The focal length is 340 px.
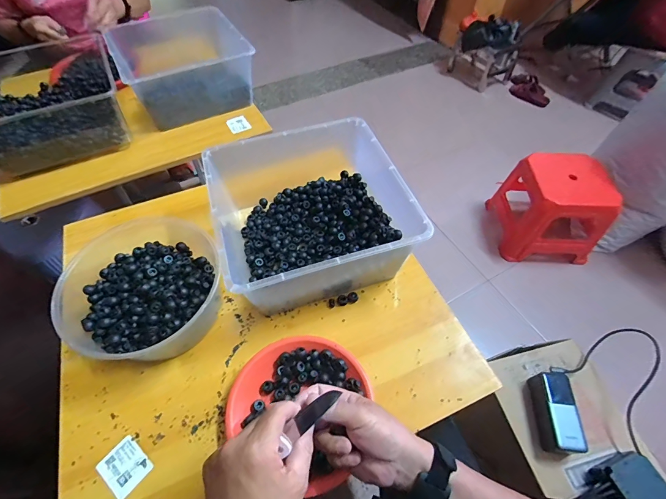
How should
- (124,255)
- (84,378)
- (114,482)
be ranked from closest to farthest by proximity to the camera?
(114,482) → (84,378) → (124,255)

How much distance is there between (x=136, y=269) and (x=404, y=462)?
46.6 centimetres

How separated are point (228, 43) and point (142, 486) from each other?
90.8cm

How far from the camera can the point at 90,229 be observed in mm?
616

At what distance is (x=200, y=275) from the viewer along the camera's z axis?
55.2 centimetres

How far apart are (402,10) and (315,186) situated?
1700mm

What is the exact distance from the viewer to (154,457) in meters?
0.453

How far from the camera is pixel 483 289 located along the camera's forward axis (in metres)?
1.145

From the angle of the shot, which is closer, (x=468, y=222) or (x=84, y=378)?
(x=84, y=378)

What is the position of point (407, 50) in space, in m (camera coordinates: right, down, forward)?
(0.386, -1.035, 1.776)

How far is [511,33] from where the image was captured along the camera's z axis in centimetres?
151.5

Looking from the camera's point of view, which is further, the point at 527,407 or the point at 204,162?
the point at 527,407

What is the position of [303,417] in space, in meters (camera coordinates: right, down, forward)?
(-0.031, 0.179, 0.362)

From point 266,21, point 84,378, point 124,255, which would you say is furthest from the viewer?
point 266,21

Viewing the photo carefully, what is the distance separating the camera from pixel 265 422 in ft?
1.051

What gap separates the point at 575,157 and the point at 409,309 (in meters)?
0.911

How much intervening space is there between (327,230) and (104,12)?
88.2 centimetres

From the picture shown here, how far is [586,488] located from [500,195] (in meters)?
0.861

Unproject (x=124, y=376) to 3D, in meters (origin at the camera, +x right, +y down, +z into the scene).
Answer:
(-0.312, 0.190, 0.512)

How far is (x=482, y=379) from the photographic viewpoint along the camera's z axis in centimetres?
50.8

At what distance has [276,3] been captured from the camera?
88.33 inches

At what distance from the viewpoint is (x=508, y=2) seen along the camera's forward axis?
167.3 centimetres

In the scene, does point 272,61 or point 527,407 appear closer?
point 527,407
